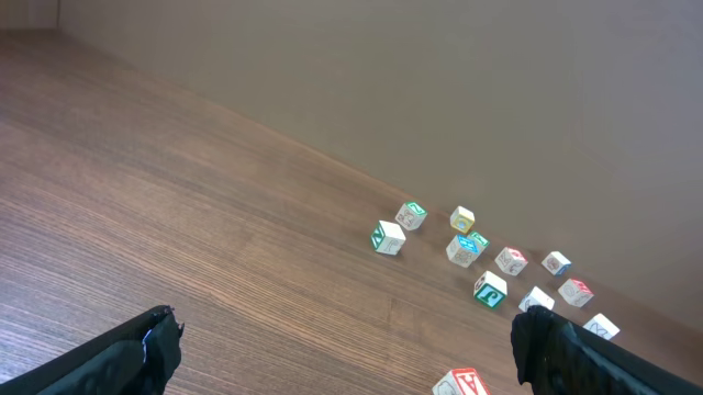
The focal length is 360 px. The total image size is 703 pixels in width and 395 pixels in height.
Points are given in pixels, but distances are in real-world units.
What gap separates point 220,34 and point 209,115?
12.6 centimetres

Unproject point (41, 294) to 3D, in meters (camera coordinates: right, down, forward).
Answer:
(-0.206, 0.063, 0.233)

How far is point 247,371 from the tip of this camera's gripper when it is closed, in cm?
19.3

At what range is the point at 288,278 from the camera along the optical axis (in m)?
0.341

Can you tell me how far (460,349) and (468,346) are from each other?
0.58 inches

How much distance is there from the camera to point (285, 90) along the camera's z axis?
572 mm

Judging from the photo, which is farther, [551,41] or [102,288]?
[551,41]

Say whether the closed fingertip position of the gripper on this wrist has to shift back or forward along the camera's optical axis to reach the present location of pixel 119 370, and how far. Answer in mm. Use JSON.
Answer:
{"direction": "back", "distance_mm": 23}

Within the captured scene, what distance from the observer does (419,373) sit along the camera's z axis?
0.314 m

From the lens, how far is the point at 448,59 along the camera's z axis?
20.47 inches

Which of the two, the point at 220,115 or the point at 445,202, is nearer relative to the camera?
the point at 220,115

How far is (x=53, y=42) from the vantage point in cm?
52.4

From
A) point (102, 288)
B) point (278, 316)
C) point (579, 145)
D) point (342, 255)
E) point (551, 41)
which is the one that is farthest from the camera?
point (579, 145)

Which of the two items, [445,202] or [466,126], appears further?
[445,202]

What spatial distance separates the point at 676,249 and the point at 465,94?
468 mm

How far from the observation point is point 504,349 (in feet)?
1.288

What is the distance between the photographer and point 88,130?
1.288 ft

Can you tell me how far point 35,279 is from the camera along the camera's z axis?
0.239 metres

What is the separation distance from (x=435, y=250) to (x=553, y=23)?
1.147 feet

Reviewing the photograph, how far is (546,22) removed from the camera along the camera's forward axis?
0.480m

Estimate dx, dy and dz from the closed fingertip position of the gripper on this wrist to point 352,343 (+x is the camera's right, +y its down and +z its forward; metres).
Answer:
(0.001, 0.093, 0.214)

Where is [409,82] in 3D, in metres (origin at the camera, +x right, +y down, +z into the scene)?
(0.086, -0.177, 0.542)

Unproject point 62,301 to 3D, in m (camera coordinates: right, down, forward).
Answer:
(-0.194, 0.069, 0.235)

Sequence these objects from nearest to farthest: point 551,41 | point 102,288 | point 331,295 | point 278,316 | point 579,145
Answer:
point 102,288, point 278,316, point 331,295, point 551,41, point 579,145

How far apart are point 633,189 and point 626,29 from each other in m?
0.252

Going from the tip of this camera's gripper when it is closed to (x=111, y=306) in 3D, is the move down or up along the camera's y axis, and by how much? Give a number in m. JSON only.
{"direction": "down", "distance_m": 0.042}

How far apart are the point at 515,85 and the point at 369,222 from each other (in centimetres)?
29.8
